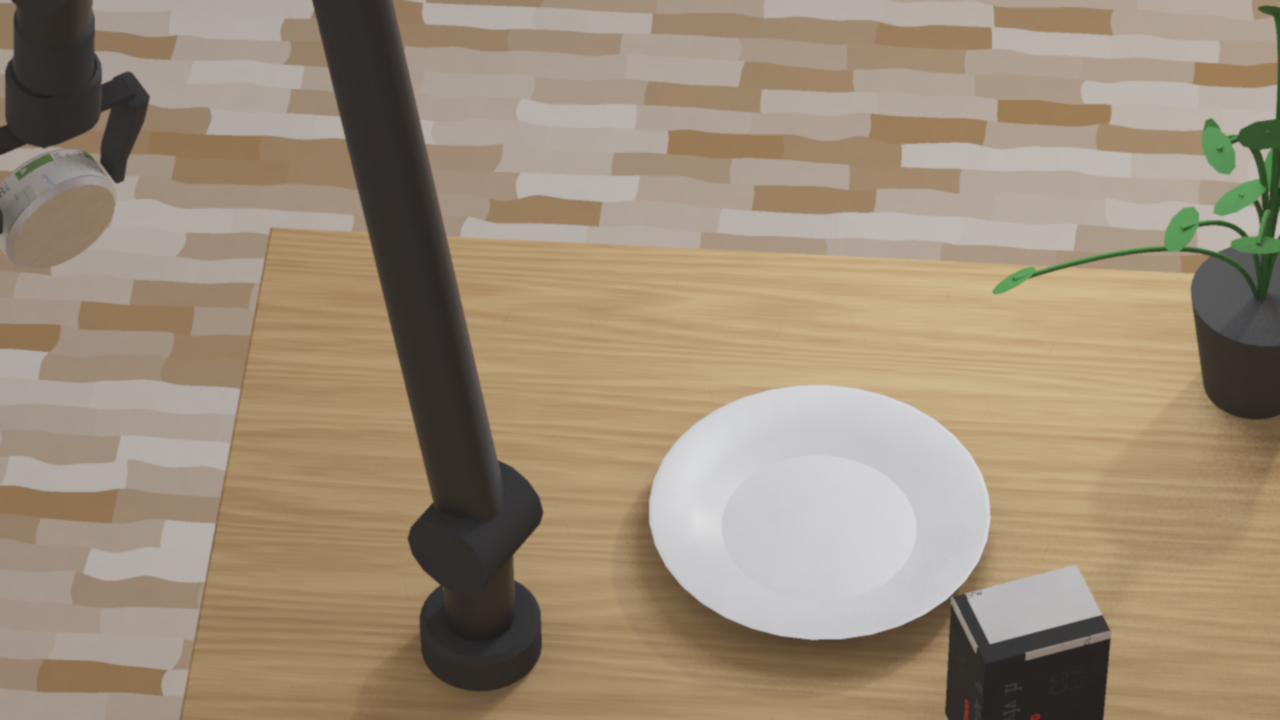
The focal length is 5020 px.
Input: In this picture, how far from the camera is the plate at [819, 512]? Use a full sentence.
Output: The camera sees the plate at [819, 512] at a depth of 3.5 m.
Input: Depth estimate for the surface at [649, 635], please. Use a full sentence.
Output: The surface at [649, 635] lies at roughly 3.4 m from the camera.
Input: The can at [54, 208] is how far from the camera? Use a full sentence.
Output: The camera is separated from the can at [54, 208] by 3.3 m.
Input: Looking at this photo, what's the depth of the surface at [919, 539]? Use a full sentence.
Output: The distance from the camera to the surface at [919, 539] comes out to 3.5 m.
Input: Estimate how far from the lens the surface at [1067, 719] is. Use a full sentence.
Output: In this image, the depth of the surface at [1067, 719] is roughly 3.2 m.
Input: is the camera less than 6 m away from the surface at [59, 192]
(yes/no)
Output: yes
